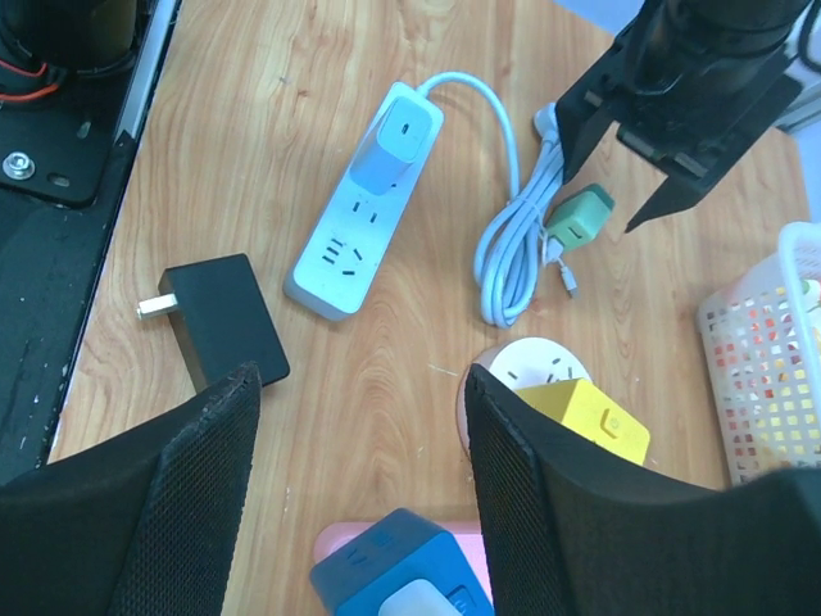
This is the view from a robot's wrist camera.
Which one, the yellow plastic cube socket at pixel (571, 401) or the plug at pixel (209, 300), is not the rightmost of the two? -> the plug
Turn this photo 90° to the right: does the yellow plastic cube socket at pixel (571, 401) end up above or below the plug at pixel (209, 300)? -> below
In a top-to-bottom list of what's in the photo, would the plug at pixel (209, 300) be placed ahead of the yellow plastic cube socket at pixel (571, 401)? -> yes
